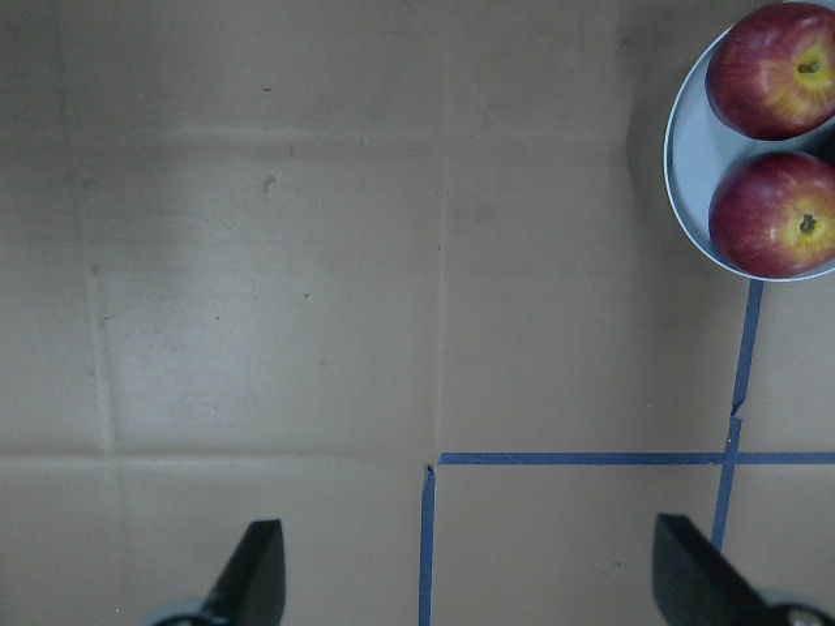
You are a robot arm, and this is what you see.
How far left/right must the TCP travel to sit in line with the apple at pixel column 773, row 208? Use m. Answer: right 0.199
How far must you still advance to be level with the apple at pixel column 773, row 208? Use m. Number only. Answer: 0.218
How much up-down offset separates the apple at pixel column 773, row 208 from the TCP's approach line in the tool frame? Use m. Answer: up 0.101
